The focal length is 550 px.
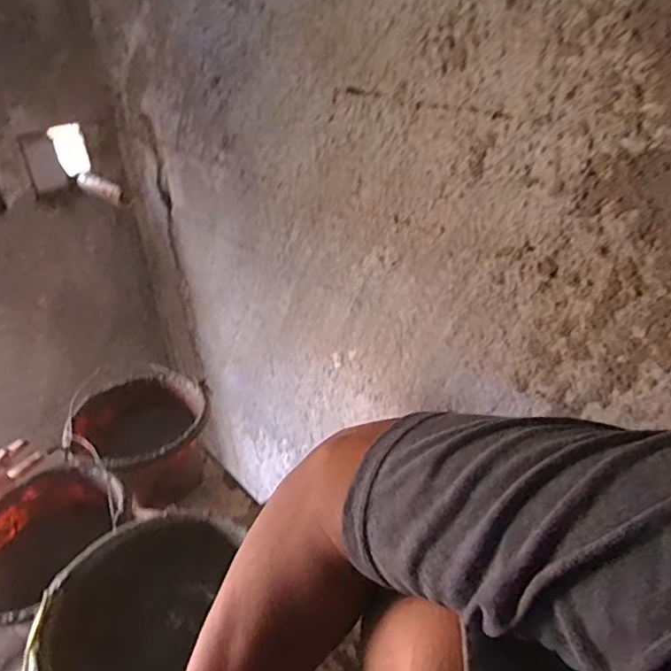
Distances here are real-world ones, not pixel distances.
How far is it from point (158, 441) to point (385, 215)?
2.005 ft

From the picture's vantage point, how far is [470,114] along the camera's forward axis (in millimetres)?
837

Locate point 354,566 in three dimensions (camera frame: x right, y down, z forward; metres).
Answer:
(0.010, 0.126, 0.293)

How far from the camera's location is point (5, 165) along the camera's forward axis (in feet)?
5.619

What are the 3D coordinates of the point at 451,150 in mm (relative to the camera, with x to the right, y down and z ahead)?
(182, -290, 882)

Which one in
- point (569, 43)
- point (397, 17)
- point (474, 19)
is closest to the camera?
point (569, 43)

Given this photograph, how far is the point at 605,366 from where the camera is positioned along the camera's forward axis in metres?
0.811

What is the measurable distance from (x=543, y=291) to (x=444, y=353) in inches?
10.04

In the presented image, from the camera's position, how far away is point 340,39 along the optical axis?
0.969 meters

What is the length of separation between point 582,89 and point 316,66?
514 mm

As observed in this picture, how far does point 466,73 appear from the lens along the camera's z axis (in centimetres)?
82.1

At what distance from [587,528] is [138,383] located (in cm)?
93.7

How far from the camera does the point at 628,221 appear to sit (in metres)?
0.716

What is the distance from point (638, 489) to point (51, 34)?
6.627 ft

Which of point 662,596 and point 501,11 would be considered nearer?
point 662,596

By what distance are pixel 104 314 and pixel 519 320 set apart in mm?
1648

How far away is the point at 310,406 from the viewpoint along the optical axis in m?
1.567

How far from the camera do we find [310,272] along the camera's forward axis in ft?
4.267

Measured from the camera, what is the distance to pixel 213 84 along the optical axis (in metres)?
1.317

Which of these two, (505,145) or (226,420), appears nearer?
(505,145)

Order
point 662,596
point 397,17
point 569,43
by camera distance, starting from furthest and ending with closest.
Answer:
point 397,17 > point 569,43 > point 662,596

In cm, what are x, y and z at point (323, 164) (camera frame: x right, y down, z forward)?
(-2.5, -34.4, 112.2)
